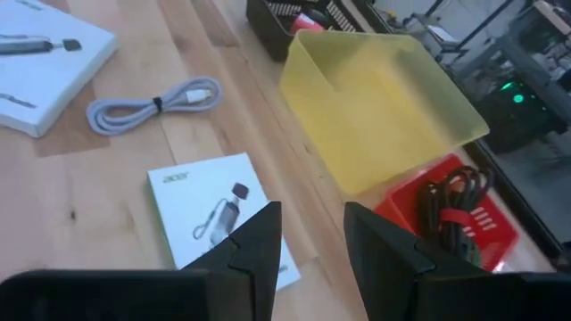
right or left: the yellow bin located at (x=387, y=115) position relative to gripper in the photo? right
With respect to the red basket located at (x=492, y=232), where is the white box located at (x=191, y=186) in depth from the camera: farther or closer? closer
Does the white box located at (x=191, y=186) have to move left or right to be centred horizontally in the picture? right
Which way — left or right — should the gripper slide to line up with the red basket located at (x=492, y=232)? right
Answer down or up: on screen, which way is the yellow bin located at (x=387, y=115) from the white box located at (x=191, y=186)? up
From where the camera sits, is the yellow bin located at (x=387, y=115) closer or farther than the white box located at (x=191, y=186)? farther
